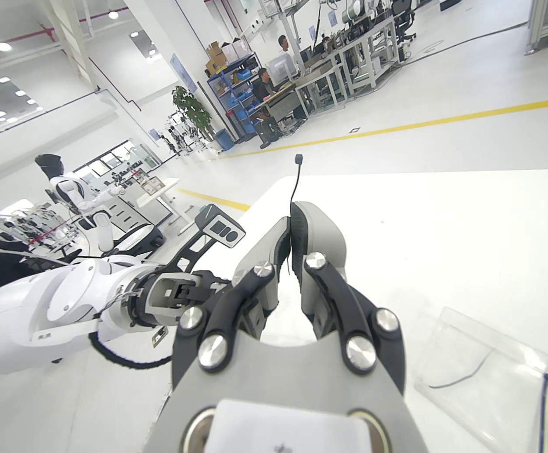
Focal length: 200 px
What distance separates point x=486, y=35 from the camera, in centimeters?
229.7cm.
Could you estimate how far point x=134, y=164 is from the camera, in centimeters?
It's roughly 543.8cm from the lens.
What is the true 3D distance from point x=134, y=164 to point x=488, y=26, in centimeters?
It's about 764.9cm.
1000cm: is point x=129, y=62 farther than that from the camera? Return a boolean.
false
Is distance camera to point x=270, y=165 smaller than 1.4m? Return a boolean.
false
